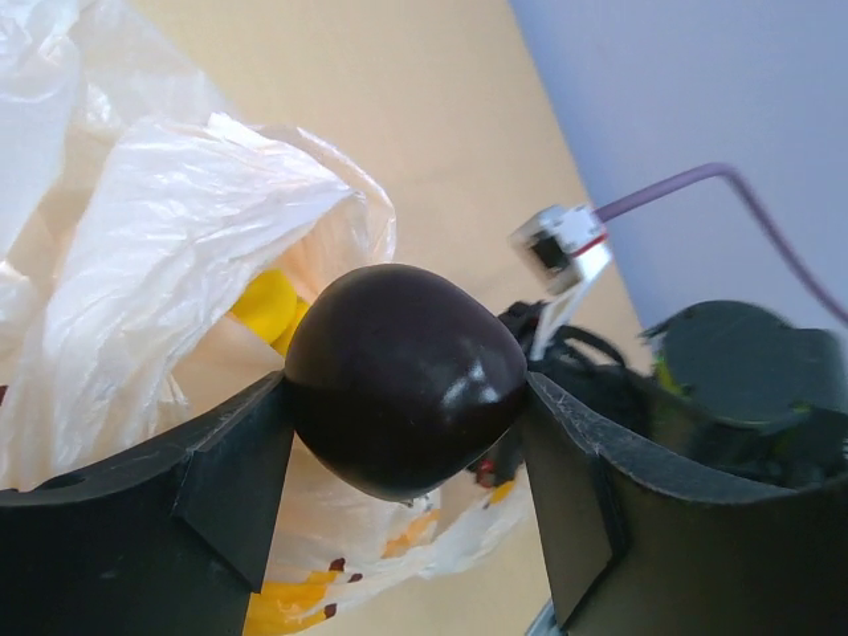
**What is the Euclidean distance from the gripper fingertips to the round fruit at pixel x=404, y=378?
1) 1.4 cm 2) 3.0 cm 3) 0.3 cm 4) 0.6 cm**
2

